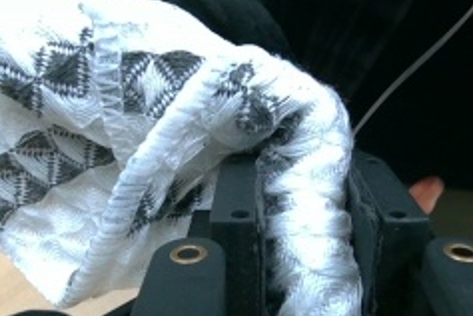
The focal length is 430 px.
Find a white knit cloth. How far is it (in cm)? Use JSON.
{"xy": [68, 105], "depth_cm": 9.2}
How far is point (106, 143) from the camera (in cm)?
9.8
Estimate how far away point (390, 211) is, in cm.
8.1
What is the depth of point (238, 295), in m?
0.08
